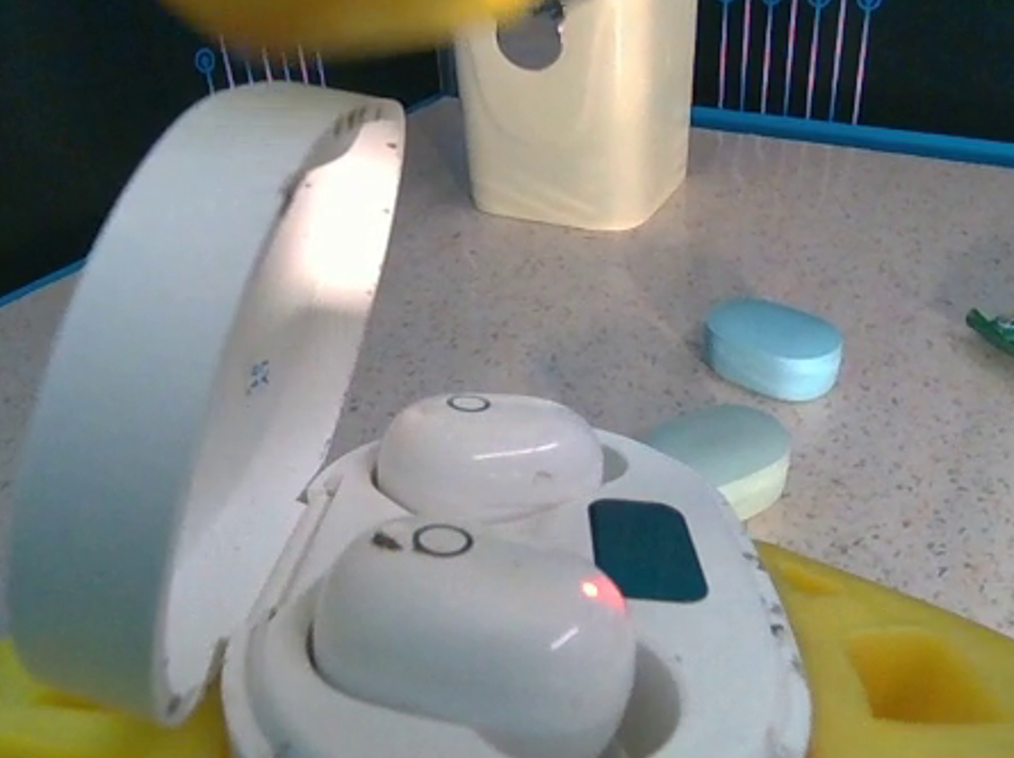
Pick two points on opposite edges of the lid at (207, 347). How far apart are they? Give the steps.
Physical size ≈ 3.9 cm
Endpoints: (91, 697), (295, 86)
Apparent size = √((295 − 91)² + (697 − 86)²) = 644 px
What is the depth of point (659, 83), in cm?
51.1
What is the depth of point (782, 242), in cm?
50.4
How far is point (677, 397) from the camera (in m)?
0.38
